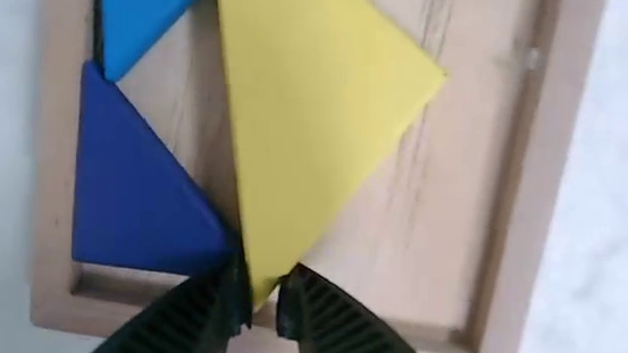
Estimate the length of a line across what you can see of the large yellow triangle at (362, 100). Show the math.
Actual span ≈ 4.9 cm
Edge pixels: (230, 115), (436, 93)
Span in pixels = √((436 − 230)² + (115 − 93)²) = 207 px
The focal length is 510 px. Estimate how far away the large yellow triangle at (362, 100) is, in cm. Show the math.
Distance = focal length × actual span / span in pixels = 510 × 4.9 / 207 = 12.1 cm
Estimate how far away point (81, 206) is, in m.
0.131
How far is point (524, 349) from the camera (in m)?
0.132
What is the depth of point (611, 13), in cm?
11.6
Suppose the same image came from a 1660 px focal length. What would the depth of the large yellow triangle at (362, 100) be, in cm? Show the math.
Distance = focal length × actual span / span in pixels = 1660 × 4.9 / 207 = 39.3 cm
